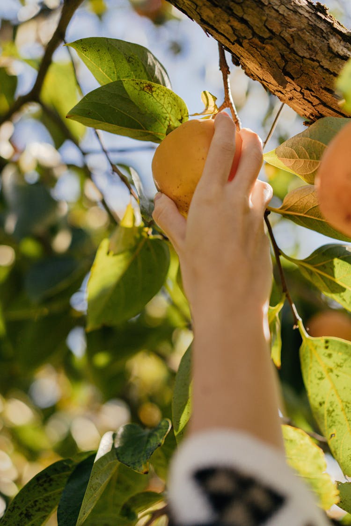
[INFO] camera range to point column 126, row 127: 63.8 centimeters.
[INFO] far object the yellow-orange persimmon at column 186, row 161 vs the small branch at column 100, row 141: The small branch.
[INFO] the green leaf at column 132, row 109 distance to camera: 62.2 centimeters.
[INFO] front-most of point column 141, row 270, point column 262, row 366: Point column 262, row 366.
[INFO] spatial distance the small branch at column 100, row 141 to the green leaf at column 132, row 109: 18.7 centimeters.
